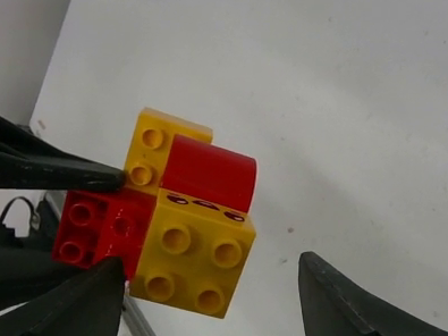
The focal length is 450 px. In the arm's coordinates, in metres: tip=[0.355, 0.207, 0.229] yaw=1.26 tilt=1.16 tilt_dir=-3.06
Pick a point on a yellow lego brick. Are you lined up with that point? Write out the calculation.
Yellow lego brick: pixel (197, 242)
Where the gripper would land if it went straight down: (211, 263)
Gap right in the image ≈ 0.008 m, ignoring height (the point only appears left of the landing spot because of the viewpoint)
Gap up in the image ≈ 0.006 m
Image right, in the arm's axes = (cos(yaw), sin(yaw)) = (cos(1.26), sin(1.26)) = (0.306, 0.952)
Image up, in the arm's axes = (-sin(yaw), cos(yaw)) = (-0.952, 0.306)
Move = gap right · image right + gap up · image up = 0.008 · (0.306, 0.952) + 0.006 · (-0.952, 0.306) = (-0.003, 0.009) m
New position = tip + move = (0.355, 0.207) + (-0.003, 0.009) = (0.352, 0.216) m
Distance to move = √((-0.003)² + 0.009²) = 0.009 m
Lined up (within 0.02 m)? 0.009 < 0.02, so yes
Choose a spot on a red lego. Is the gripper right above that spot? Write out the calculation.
Red lego: pixel (208, 173)
Where the gripper would land if it went straight down: (211, 263)
Gap right in the image ≈ -0.003 m
Gap up in the image ≈ 0.030 m
Image right, in the arm's axes = (cos(yaw), sin(yaw)) = (cos(1.26), sin(1.26)) = (0.306, 0.952)
Image up, in the arm's axes = (-sin(yaw), cos(yaw)) = (-0.952, 0.306)
Move = gap right · image right + gap up · image up = -0.003 · (0.306, 0.952) + 0.030 · (-0.952, 0.306) = (-0.029, 0.006) m
New position = tip + move = (0.355, 0.207) + (-0.029, 0.006) = (0.326, 0.213) m
Distance to move = √((-0.029)² + 0.006²) = 0.030 m
Lined up (within 0.02 m)? 0.030 ≥ 0.02, so no
